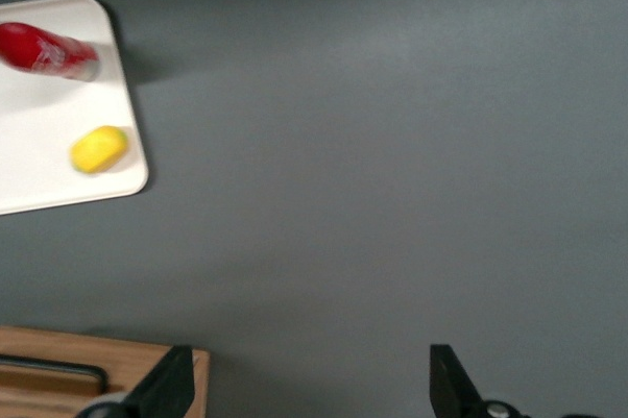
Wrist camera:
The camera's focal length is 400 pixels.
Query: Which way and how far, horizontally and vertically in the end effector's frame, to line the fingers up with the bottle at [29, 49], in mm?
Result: left by 294 / up by 185
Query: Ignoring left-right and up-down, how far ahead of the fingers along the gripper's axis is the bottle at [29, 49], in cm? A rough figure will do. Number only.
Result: 27
